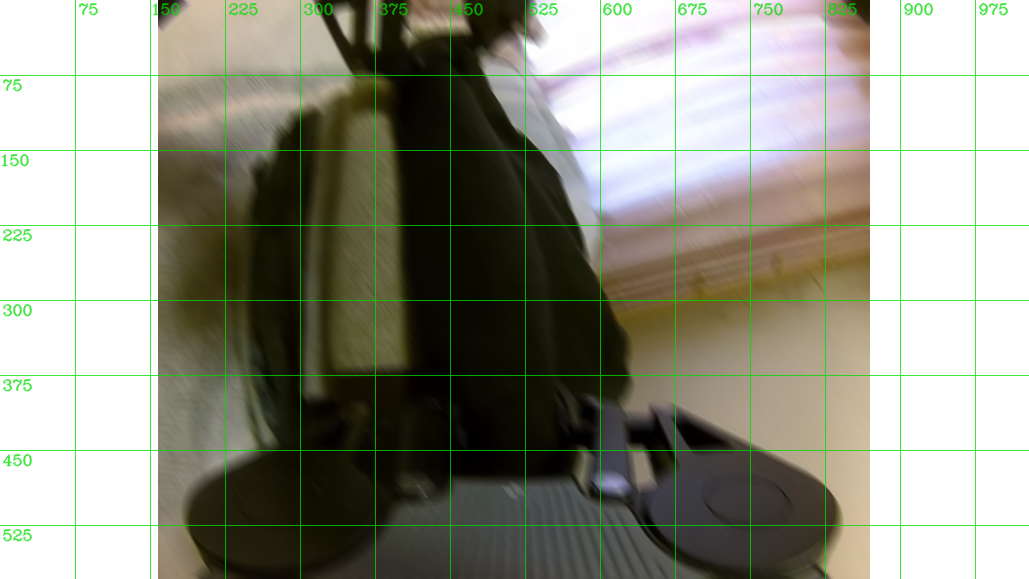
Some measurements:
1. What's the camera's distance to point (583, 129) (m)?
1.54
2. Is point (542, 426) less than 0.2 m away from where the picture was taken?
yes
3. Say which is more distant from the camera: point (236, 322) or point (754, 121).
point (754, 121)
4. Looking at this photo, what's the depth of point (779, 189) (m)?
1.24
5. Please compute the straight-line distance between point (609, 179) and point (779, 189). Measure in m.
1.00
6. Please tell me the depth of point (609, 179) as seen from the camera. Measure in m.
1.65
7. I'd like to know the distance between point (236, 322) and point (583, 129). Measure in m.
1.76
